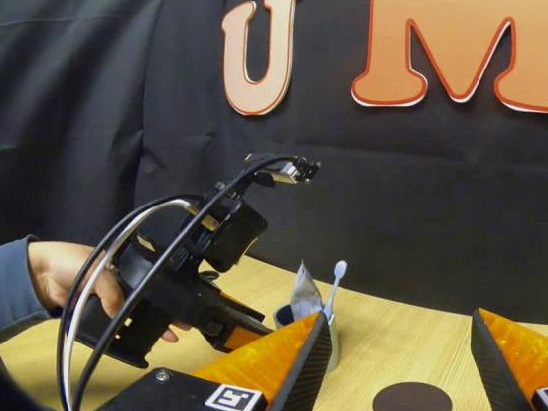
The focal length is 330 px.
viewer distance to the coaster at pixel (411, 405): 11 in
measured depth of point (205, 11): 28 in
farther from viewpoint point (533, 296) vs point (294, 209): Point (294, 209)
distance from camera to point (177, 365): 15 in
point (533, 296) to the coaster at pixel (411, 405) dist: 10 in
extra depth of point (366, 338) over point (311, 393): 13 in
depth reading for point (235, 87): 27 in
